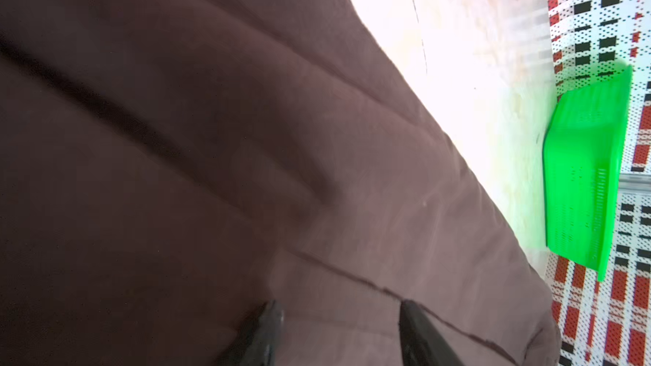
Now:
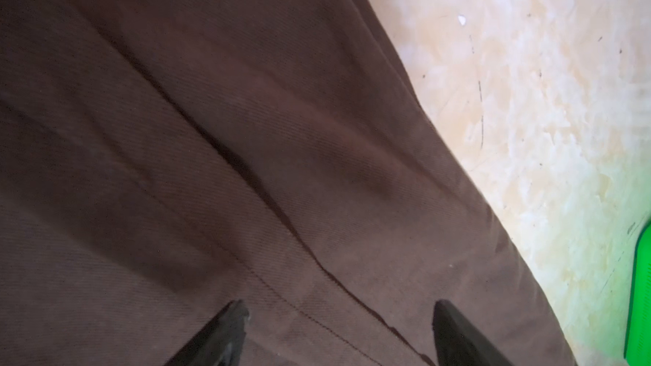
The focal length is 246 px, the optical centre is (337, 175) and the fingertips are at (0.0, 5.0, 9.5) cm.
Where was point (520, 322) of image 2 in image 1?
[486, 240]
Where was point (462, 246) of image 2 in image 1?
[432, 180]
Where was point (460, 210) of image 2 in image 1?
[426, 138]
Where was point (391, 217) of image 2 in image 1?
[364, 160]
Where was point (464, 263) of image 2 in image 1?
[435, 197]
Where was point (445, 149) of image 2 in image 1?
[398, 74]
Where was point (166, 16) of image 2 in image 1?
out of view
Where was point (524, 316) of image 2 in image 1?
[488, 233]
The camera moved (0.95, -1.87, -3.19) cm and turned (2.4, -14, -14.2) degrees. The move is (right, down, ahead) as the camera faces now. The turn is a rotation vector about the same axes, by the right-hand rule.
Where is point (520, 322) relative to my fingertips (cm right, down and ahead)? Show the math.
In image 1: (486, 240)
Lens distortion: small
Corrected for the turn = (486, 240) rotated by (-2.4, 14, 14.2) degrees = (559, 317)
Disparity in x = 559 - 520 = 39 px
Pixels from centre = 559 - 337 = 222 px
Depth = (focal length × move right - pixels from centre × move ahead) / disparity = (246 × 0.95 - 222 × (-3.19)) / 39 = (233.7 - (-708.18)) / 39 = 941.88 / 39 = 24.2 cm
Right of the camera ≈ 18.0 cm
Down from the camera ≈ 13.5 cm
Offset = (right, down, depth) - fingertips = (18.0, 13.5, 24.2) - (0.0, 5.0, 9.5) = (18.0, 8.5, 14.7) cm
Would closing now pinch that exact spot? no
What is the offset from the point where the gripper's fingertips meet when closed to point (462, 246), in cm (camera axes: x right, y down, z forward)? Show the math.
In image 1: (432, 180)
Lens distortion: small
Corrected for the turn = (432, 180) rotated by (-2.4, 14, 14.2) degrees = (504, 226)
Disparity in x = 504 - 462 = 42 px
Pixels from centre = 504 - 337 = 167 px
Depth = (focal length × move right - pixels from centre × move ahead) / disparity = (246 × 0.95 - 167 × (-3.19)) / 42 = (233.7 - (-532.73)) / 42 = 766.43 / 42 = 18.2 cm
Right of the camera ≈ 9.1 cm
Down from the camera ≈ 5.0 cm
Offset = (right, down, depth) - fingertips = (9.1, 5.0, 18.2) - (0.0, 5.0, 9.5) = (9.1, 0.0, 8.7) cm
Would closing now pinch that exact spot? no
